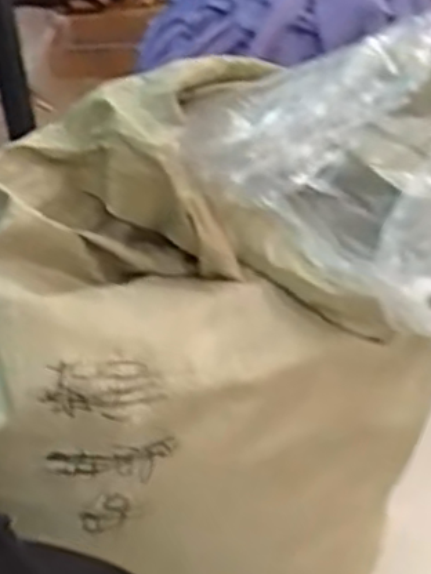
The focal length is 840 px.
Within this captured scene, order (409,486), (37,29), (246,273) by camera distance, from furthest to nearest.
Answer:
1. (37,29)
2. (409,486)
3. (246,273)

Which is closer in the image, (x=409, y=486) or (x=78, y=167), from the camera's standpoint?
(x=78, y=167)

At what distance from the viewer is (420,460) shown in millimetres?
1290

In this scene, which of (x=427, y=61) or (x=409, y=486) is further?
(x=409, y=486)

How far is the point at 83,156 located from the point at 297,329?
32.9 cm

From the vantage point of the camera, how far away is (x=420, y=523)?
1.212 metres

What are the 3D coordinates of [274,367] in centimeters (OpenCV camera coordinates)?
(6.2, 8.6, 90.7)

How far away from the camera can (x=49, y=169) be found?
3.283ft

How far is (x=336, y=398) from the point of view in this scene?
3.142ft

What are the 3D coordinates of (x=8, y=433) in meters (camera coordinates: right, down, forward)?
(-0.225, 0.161, 0.911)

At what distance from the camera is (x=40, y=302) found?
90.6 centimetres

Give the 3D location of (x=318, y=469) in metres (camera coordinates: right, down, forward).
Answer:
(0.116, 0.208, 0.979)

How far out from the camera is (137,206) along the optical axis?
38.43 inches

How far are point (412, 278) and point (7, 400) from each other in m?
0.446

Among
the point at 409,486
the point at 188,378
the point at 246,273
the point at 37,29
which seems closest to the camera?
the point at 188,378

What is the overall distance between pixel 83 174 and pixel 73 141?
0.058 meters

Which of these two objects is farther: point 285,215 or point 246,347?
point 285,215

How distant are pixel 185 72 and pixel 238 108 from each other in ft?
0.337

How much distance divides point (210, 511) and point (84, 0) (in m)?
1.831

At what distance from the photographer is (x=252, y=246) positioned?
3.283 feet

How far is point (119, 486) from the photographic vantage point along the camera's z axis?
3.016 feet

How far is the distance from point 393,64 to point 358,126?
8.7cm

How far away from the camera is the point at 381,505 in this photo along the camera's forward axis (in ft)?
3.445
